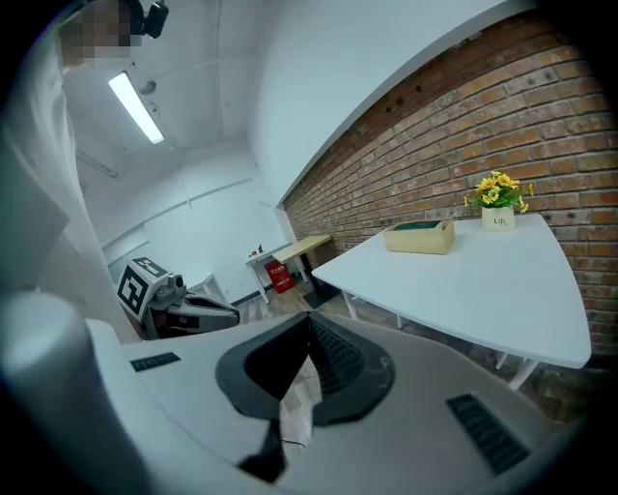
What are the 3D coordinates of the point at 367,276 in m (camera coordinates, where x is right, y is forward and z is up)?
(0.179, 0.428, -0.097)

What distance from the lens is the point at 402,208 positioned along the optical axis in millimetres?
750

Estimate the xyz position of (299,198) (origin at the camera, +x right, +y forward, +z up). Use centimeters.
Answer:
(-12.8, 191.6, 63.1)

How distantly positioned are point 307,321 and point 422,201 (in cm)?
83.6

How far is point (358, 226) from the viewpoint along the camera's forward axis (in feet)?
3.752

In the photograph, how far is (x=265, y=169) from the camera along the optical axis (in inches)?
89.51

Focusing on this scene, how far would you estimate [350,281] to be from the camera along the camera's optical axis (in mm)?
447

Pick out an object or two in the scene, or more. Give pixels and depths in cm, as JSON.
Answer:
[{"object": "holder", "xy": [420, 236], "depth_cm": 39.3}]

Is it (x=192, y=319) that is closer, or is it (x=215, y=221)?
(x=192, y=319)

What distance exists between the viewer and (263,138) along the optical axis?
1807mm

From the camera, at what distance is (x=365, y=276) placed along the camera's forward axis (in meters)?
0.433

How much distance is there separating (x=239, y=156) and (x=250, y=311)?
2884 mm

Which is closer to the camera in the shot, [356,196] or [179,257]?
[356,196]

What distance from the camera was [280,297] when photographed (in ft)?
7.411

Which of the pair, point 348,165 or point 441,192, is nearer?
point 441,192

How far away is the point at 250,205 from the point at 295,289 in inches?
68.17

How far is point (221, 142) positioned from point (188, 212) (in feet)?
5.033

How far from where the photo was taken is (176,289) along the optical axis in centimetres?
18.4
